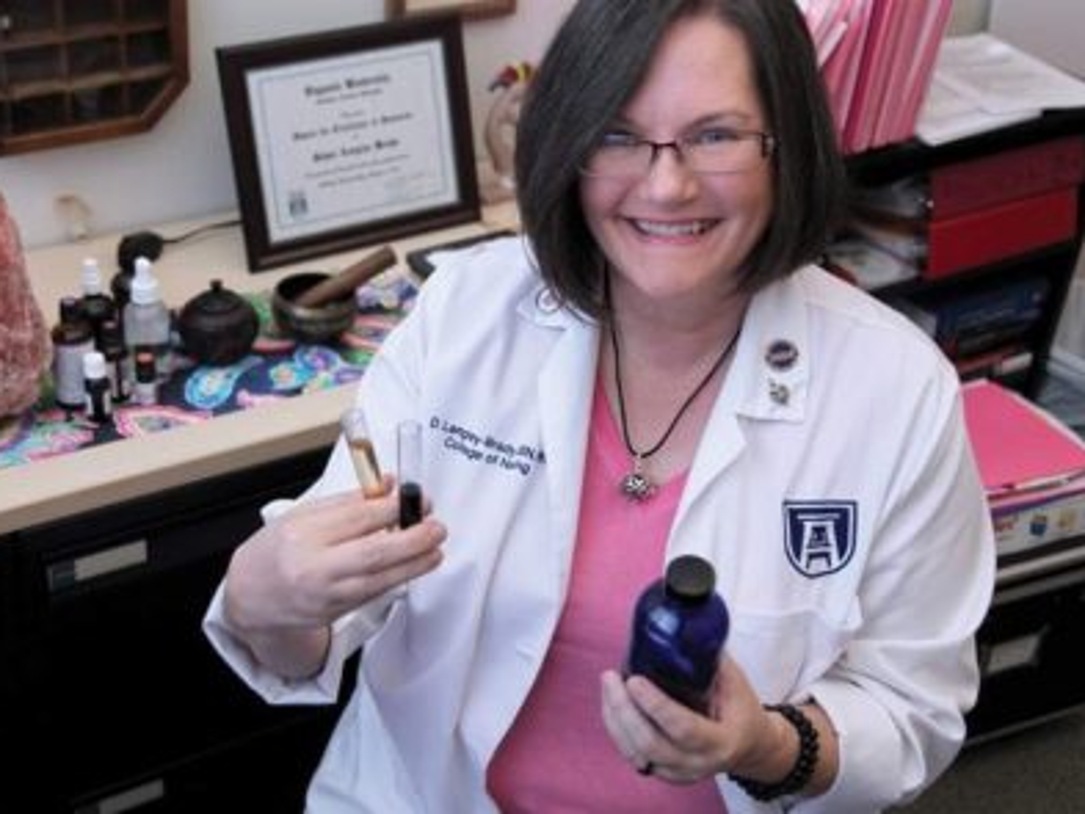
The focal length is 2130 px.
The small dropper bottle located at (144, 315) is approximately 0.04 m in width.
The real-world width of the blue glass bottle located at (680, 633) is close to 0.06 m.
From one end to the other, the small dropper bottle located at (144, 315) is roughly 0.12 m.
The true length of the eyeglasses located at (688, 150), not its pixel size, is 0.14 m.
A string stretched from the small dropper bottle located at (144, 315) to the blue glass bottle located at (680, 633) would measure 0.81 m.
